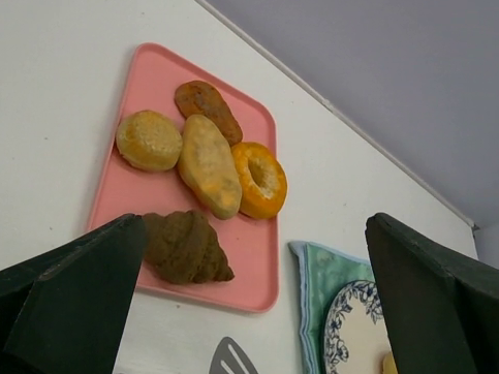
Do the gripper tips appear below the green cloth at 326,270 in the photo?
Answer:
No.
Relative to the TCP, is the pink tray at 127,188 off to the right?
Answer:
No.
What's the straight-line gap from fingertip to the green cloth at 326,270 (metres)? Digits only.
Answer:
0.392
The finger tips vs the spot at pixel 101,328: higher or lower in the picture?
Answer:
Higher.
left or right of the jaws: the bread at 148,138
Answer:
left
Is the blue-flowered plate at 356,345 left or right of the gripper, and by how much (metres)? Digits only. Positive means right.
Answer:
0.114
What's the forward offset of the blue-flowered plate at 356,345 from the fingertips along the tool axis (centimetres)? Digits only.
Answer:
7.4
